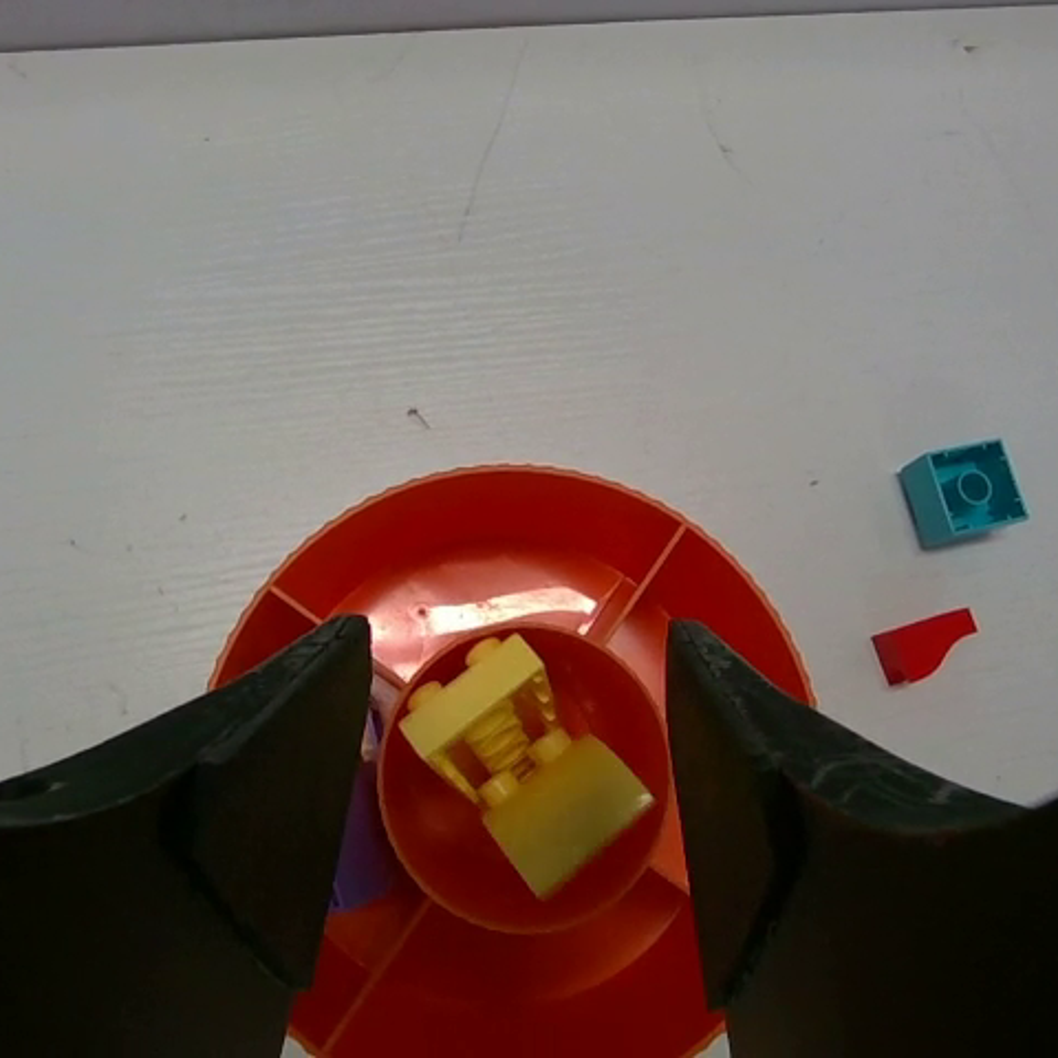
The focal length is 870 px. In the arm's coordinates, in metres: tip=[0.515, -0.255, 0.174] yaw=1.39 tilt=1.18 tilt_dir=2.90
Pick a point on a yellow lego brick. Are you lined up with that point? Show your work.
Yellow lego brick: at (585, 799)
Where the gripper would land if lowered vertically: (498, 662)
Error right in the picture ≈ 0.021 m
Error up in the picture ≈ -0.027 m
Picture right, in the arm's axes = (cos(yaw), sin(yaw)) = (cos(1.39), sin(1.39)) = (0.180, 0.984)
Picture up, in the arm's axes = (-sin(yaw), cos(yaw)) = (-0.984, 0.180)
Move = error right * picture right + error up * picture up = 0.021 * (0.180, 0.984) + (-0.027) * (-0.984, 0.180) = (0.030, 0.016) m
Target = tip + move = (0.515, -0.255) + (0.030, 0.016) = (0.545, -0.239) m
Distance to move = sqrt(0.030^2 + 0.016^2) = 0.034 m
Lined up (within 0.02 m)? 0.034 >= 0.02, so no
